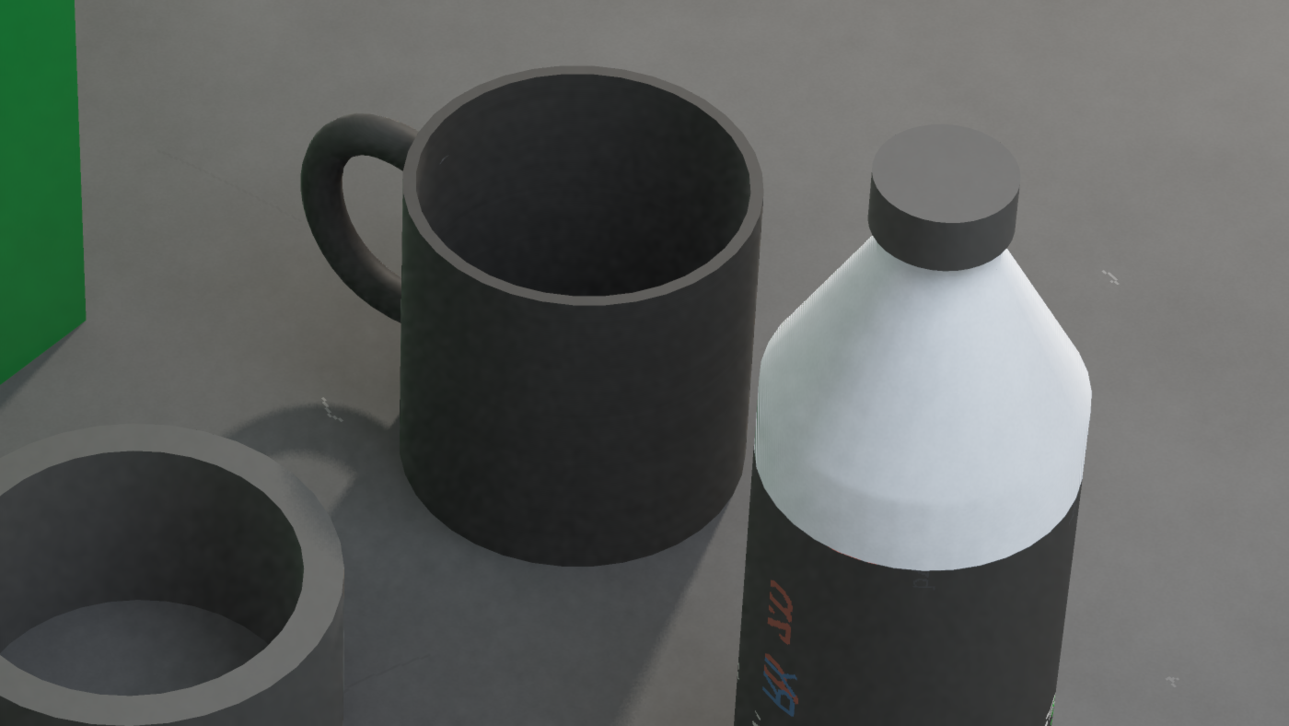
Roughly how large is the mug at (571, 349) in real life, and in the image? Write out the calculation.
True size ≈ 11.7 cm
Opposite edges: (504, 75), (624, 561)
Size in pixels = √((624 - 504)² + (561 - 75)²) = 501 px
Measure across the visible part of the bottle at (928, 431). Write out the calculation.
True size ≈ 6.8 cm
Opposite edges: (756, 419), (1086, 442)
Size in pixels = √((1086 - 756)² + (442 - 419)²) = 331 px
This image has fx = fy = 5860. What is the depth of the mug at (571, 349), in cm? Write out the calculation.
Distance = focal length × true size / size in pixels = 5860 × 11.7 / 501 = 136.9 cm
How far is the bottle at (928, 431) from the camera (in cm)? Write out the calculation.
Distance = focal length × true size / size in pixels = 5860 × 6.8 / 331 = 120.4 cm
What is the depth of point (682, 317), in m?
1.324
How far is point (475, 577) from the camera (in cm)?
136.5
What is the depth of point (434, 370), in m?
1.348
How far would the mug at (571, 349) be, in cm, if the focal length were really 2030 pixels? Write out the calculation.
Distance = focal length × true size / size in pixels = 2030 × 11.7 / 501 = 47.4 cm
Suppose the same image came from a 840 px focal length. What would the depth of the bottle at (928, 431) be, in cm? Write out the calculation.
Distance = focal length × true size / size in pixels = 840 × 6.8 / 331 = 17.3 cm
